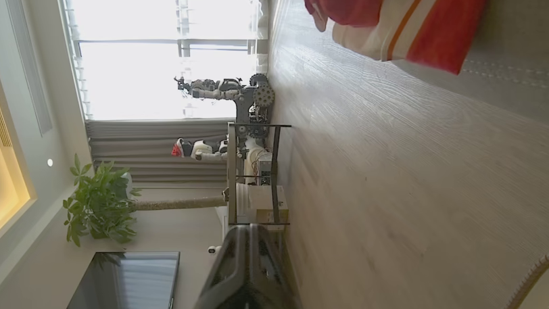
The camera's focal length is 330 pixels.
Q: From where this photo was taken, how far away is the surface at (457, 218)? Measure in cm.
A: Roughly 74.0 cm from the viewpoint.
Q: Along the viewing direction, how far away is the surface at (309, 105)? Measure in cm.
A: It's 200.6 cm away.
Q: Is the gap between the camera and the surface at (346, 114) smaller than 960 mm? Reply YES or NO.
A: NO
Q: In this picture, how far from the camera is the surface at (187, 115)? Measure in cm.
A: Around 406.1 cm.
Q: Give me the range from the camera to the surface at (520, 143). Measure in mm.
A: Estimated at 589 mm.
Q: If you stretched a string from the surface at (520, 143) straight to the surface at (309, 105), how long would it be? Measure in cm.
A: 145.6 cm
